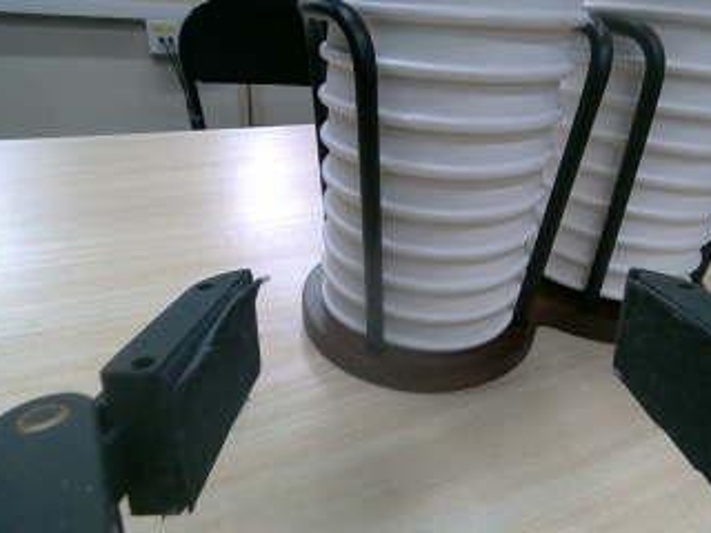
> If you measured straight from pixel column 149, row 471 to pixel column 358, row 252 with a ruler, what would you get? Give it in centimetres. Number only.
12
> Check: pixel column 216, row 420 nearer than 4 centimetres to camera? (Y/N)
N
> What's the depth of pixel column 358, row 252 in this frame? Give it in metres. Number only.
0.18
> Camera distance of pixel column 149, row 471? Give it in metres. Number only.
0.07
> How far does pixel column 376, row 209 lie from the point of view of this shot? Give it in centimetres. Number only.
16
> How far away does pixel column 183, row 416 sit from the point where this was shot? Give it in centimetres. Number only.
7
